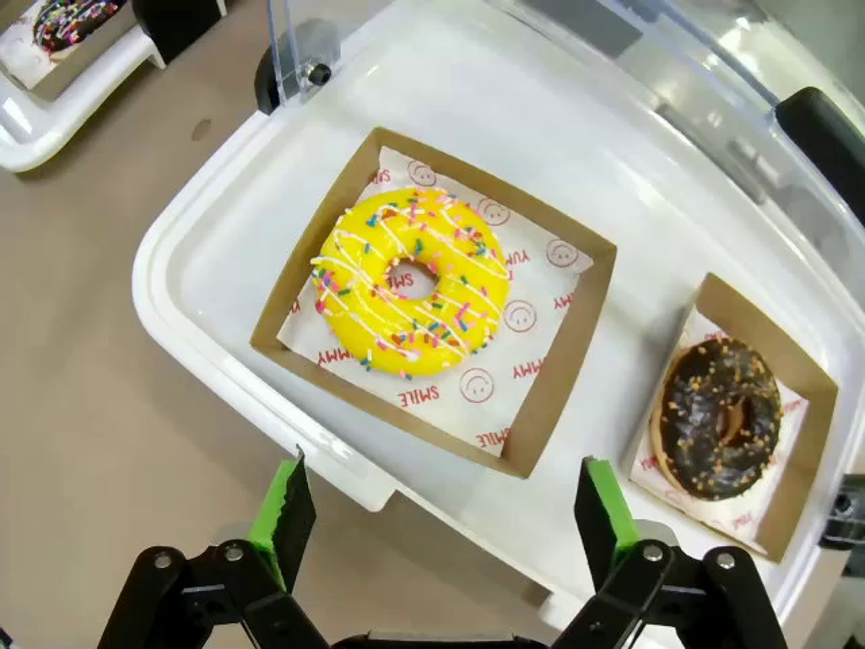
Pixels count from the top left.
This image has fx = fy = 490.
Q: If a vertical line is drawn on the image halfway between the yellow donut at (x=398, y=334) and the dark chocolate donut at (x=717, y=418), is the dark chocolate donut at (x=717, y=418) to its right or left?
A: Right
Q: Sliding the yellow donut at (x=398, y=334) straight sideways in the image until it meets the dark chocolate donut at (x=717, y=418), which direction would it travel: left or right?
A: Right
